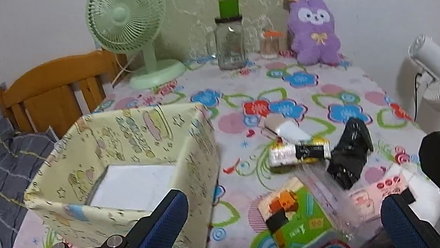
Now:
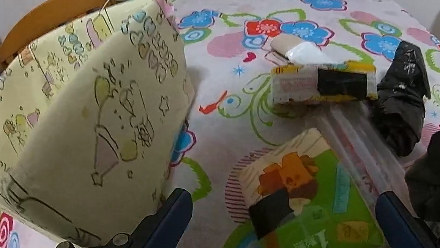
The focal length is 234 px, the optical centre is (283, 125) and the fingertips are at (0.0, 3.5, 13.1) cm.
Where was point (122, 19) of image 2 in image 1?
[172, 115]
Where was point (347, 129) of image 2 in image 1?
[313, 177]
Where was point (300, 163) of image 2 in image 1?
[289, 195]
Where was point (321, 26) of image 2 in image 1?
[298, 103]
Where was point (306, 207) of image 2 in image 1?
[293, 215]
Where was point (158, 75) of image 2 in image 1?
[206, 156]
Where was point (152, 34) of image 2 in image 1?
[202, 133]
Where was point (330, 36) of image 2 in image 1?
[305, 111]
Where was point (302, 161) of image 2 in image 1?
[290, 194]
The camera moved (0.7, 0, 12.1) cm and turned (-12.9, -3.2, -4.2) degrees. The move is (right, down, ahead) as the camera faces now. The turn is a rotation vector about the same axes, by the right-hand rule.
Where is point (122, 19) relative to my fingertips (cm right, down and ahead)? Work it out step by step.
Match in image 1: (172, 115)
Lens distortion: too large to triangulate
Depth by eye ≈ 13.2 cm
Right of the camera ≈ -12.1 cm
Down from the camera ≈ -7.9 cm
Offset = (right, down, depth) - fingertips = (-12.1, -7.9, 13.2) - (0.0, 3.5, 13.1) = (-12.1, -11.4, 0.1) cm
Is that point where the fingertips would close? no
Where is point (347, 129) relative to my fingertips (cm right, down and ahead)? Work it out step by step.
Match in image 1: (313, 177)
Lens distortion: too large to triangulate
Depth by eye ≈ 14.1 cm
Right of the camera ≈ 4.0 cm
Down from the camera ≈ 0.3 cm
Offset = (right, down, depth) - fingertips = (4.0, 0.3, 14.1) - (0.0, 3.5, 13.1) = (4.0, -3.2, 1.0) cm
Is that point where the fingertips would close? no
